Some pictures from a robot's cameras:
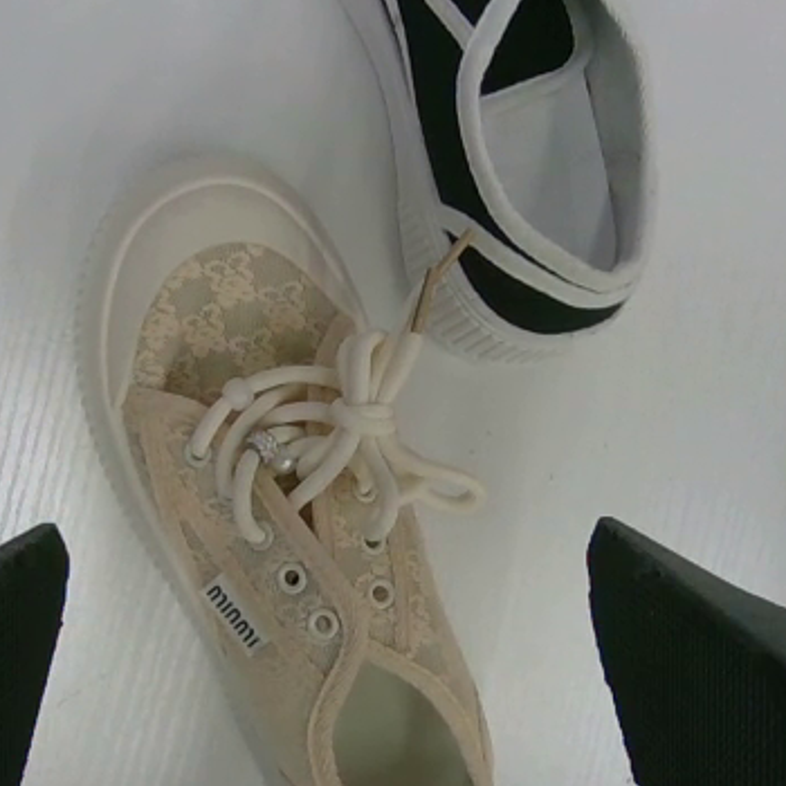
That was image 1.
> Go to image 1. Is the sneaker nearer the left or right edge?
Left
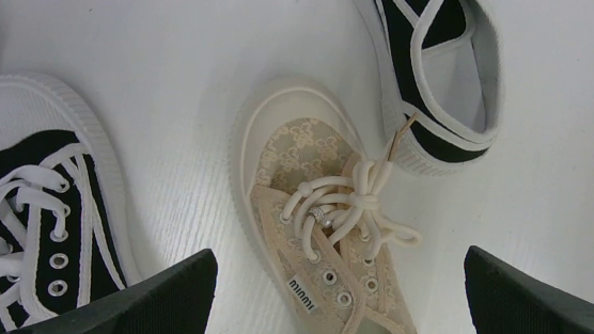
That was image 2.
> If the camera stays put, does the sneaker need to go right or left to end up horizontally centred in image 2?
Left
